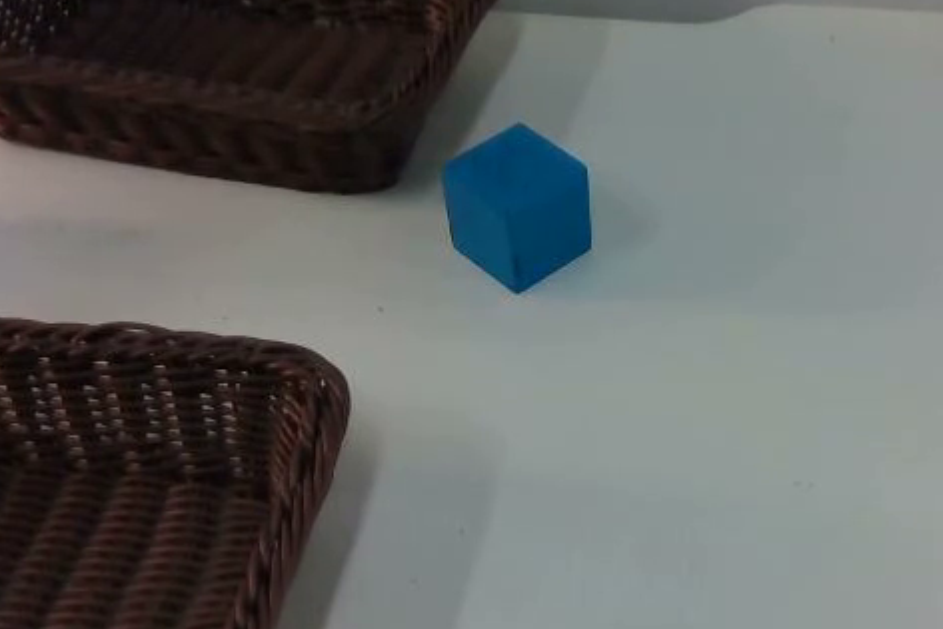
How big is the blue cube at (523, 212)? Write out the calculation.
Physical span ≈ 6.7 cm
Opposite edges: (485, 141), (555, 271)
Span in pixels = √((555 - 485)² + (271 - 141)²) = 148 px
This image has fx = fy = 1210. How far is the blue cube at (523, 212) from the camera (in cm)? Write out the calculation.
Depth = focal length × physical span / span in pixels = 1210 × 6.7 / 148 = 54.8 cm
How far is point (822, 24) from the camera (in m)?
0.722
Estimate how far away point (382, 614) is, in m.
0.458
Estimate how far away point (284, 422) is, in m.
0.460
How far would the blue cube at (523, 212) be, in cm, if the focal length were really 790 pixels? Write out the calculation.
Depth = focal length × physical span / span in pixels = 790 × 6.7 / 148 = 35.8 cm
